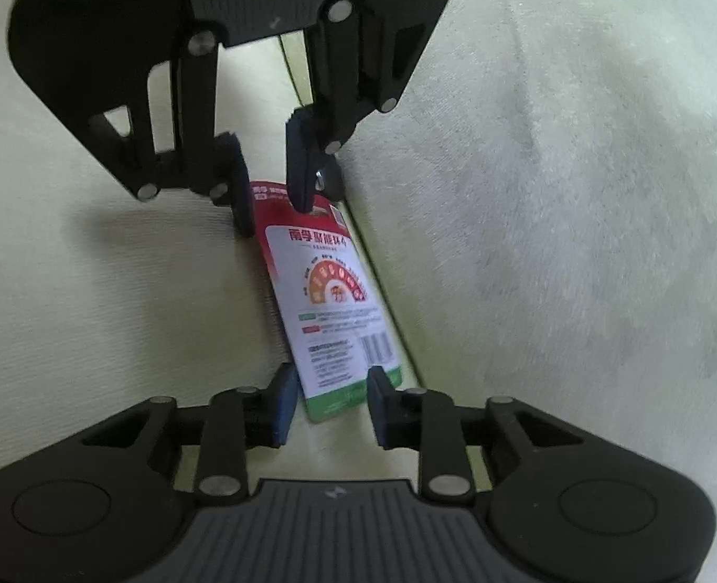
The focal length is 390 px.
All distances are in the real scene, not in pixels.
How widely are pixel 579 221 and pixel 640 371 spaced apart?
0.362 ft

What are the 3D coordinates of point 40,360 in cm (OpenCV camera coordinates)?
(-11.3, 2.7, 10.5)

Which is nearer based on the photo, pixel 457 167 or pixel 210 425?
pixel 210 425

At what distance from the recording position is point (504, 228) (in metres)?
0.257

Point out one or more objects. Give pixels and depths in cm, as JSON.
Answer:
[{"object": "cloth", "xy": [579, 205], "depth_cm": 22.3}]

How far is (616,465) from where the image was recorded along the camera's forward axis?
55 millimetres

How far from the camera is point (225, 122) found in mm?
225

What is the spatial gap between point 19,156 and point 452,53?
0.291 meters

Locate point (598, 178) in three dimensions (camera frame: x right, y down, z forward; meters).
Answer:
(0.156, -0.070, 0.212)

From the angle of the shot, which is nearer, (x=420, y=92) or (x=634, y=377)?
(x=634, y=377)

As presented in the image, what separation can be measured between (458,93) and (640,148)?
0.457ft

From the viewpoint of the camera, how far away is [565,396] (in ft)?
0.802

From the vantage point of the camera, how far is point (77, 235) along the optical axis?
133 mm

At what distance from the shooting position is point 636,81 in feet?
0.598

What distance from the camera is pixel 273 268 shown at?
196mm

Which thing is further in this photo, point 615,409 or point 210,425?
point 615,409

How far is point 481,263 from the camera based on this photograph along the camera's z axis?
0.893 ft

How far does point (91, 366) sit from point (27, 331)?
2.9cm
